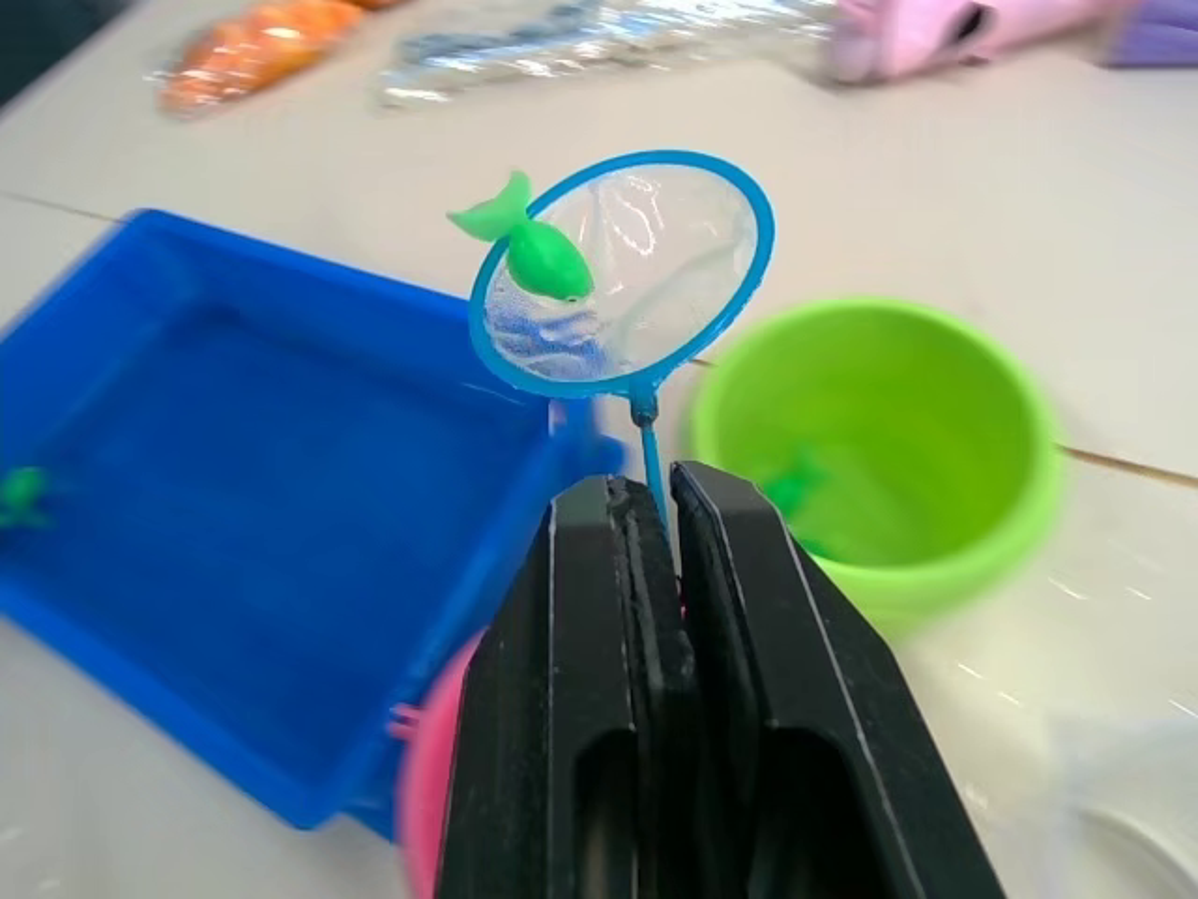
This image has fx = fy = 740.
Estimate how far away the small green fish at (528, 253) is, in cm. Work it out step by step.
Real size ≈ 3.1 cm
Opposite edges: (490, 200), (562, 300)
Size in pixels = √((562 - 490)² + (300 - 200)²) = 123 px
Depth = focal length × real size / size in pixels = 740 × 3.1 / 123 = 18.7 cm
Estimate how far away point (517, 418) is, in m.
0.339
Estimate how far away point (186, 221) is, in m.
0.386
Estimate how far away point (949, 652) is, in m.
0.260
